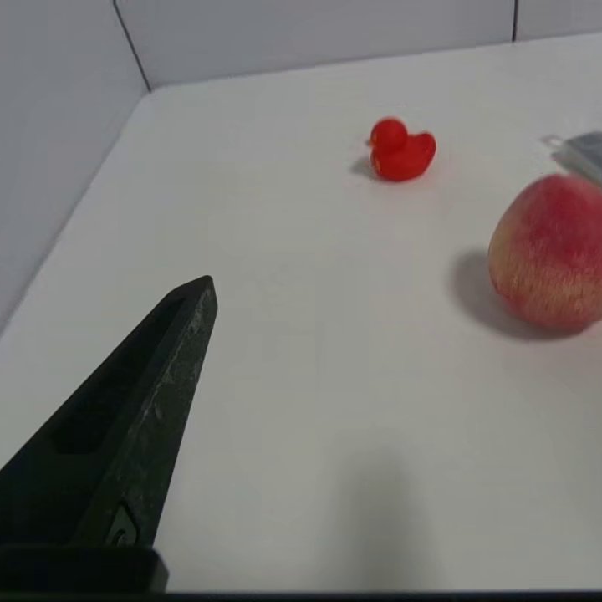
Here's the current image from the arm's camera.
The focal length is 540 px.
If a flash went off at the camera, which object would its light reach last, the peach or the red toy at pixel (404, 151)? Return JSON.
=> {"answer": "the red toy"}
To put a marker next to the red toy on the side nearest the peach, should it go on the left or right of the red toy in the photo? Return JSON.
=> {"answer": "right"}
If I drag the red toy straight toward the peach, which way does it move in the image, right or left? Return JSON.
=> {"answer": "right"}
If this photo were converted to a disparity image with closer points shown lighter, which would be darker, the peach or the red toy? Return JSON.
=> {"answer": "the red toy"}
